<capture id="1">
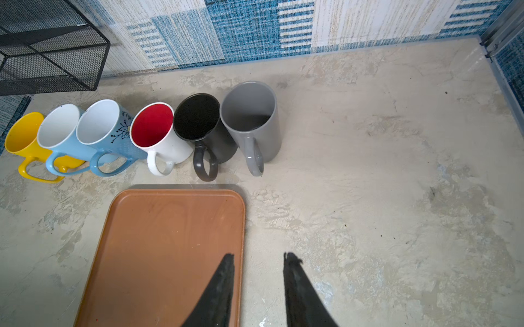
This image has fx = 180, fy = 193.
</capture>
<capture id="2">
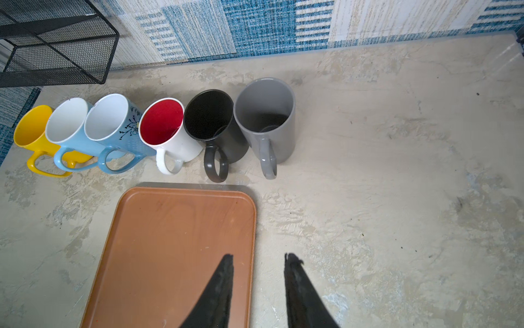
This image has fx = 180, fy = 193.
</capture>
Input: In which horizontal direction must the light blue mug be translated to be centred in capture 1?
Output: right
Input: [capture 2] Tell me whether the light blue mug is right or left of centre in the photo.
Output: left
